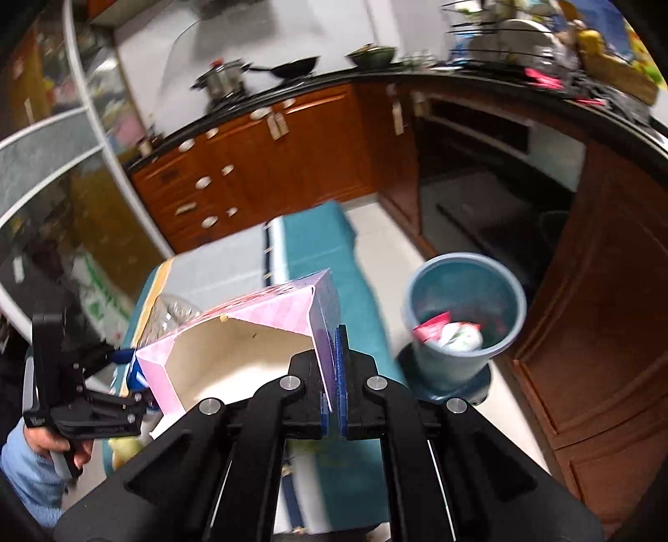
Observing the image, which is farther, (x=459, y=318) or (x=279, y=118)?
(x=279, y=118)

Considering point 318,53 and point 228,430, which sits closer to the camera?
point 228,430

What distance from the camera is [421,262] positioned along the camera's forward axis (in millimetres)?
1084

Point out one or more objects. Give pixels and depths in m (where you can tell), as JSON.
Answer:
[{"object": "bin", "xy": [463, 288], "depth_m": 0.531}, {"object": "box", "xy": [250, 329]}]

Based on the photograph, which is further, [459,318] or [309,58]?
[309,58]

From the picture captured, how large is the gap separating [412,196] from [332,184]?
543mm

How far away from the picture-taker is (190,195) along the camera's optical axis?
1.19m

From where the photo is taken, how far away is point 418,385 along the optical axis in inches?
22.77

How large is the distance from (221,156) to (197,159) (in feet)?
0.42

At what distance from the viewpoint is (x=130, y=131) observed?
1.07 m

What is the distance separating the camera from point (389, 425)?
0.205 feet

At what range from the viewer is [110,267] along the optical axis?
100.9cm

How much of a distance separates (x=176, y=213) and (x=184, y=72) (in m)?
0.97

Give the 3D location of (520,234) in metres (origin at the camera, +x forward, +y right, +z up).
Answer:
(0.422, 0.391, 0.070)

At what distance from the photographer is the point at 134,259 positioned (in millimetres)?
1191

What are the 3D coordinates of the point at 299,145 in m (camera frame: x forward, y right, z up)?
(1.172, -0.156, 0.615)

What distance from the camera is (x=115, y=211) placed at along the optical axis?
989 millimetres

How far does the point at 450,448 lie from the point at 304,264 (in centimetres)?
45.4
